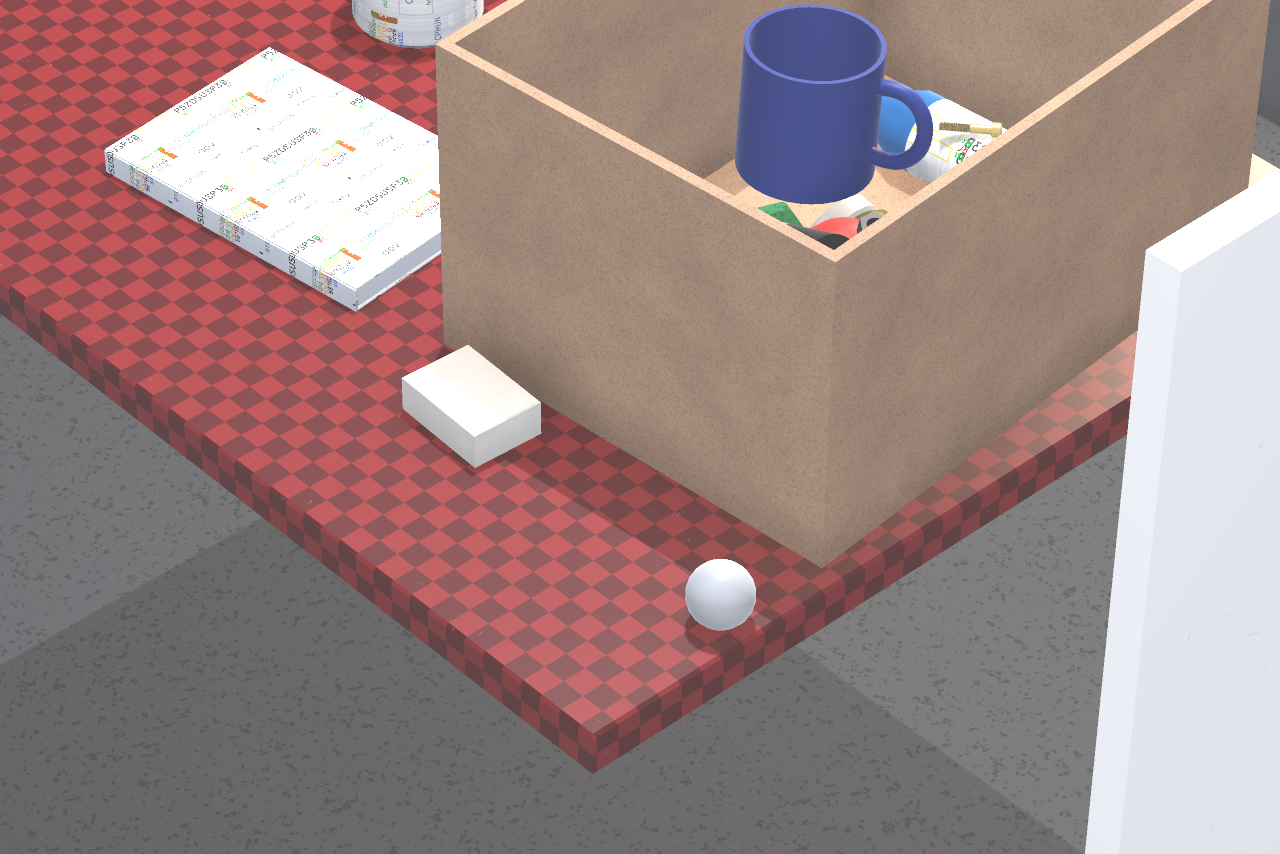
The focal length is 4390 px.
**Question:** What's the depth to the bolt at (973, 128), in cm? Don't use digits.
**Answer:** Two hundred seventy-two centimetres

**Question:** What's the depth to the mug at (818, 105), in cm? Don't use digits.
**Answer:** Two hundred fifty-six centimetres

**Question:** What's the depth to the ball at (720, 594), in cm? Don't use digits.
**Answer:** Two hundred forty-three centimetres

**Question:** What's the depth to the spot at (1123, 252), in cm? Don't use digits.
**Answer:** Two hundred sixty-one centimetres

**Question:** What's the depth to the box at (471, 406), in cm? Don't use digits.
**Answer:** Two hundred fifty-seven centimetres

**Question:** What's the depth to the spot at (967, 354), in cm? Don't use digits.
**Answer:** Two hundred fifty-two centimetres

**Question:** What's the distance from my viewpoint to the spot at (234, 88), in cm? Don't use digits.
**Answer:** Two hundred eighty-two centimetres

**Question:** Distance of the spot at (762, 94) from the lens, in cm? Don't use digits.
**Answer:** Two hundred fifty-seven centimetres

